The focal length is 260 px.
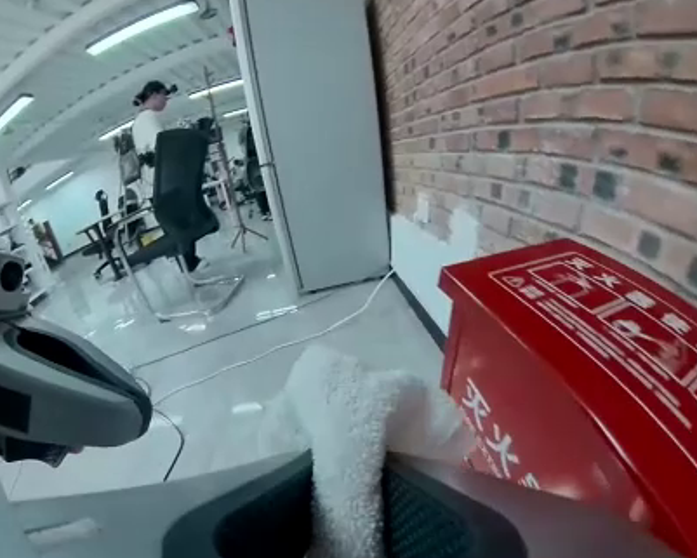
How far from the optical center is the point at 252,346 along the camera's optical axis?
1.063 m

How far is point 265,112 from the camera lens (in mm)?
1038

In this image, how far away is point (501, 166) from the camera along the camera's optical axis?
20.86 inches

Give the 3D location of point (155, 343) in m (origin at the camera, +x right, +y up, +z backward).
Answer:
(-1.043, -0.311, -1.206)

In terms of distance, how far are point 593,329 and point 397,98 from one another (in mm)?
1190

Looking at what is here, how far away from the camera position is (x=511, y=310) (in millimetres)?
189

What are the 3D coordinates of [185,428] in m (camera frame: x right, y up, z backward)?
(-0.551, -0.475, -0.700)

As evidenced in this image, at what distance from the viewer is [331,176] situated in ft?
3.975

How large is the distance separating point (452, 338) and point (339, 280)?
45.29 inches

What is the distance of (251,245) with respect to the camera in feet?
8.417

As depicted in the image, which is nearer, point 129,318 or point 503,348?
point 503,348

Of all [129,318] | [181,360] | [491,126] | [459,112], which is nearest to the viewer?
[491,126]

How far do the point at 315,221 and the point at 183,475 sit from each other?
1.142 m

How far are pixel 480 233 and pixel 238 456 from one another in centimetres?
90.8

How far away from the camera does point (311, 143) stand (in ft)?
3.723

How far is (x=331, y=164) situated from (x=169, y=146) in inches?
30.94

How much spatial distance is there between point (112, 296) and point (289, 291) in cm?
205.7

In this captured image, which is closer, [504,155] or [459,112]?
[504,155]

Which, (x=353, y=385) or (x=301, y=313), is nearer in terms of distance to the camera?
(x=353, y=385)

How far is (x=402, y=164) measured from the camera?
1.152m

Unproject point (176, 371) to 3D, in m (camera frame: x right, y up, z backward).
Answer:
(-0.753, -0.375, -0.977)

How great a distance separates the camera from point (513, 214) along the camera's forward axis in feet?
1.715

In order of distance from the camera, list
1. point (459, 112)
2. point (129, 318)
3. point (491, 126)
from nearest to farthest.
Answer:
point (491, 126) < point (459, 112) < point (129, 318)
